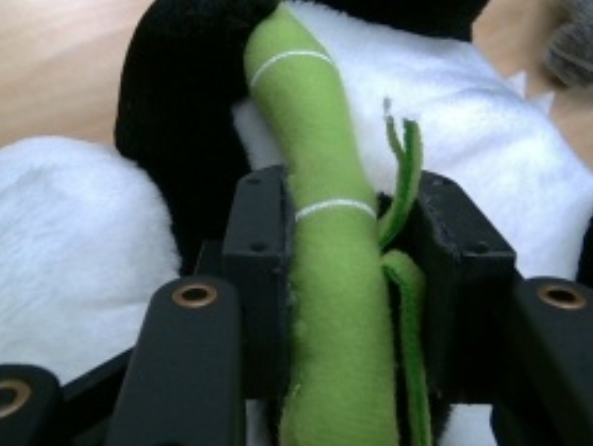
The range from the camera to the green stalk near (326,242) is 8.9 centimeters.
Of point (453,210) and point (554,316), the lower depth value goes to point (554,316).
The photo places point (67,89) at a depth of 25.2 centimeters.
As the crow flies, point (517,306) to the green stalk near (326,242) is 3.1 centimeters.
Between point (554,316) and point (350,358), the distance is 2.9 centimeters.
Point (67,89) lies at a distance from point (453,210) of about 22.1 centimeters.
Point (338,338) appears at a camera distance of 8.2 centimeters.
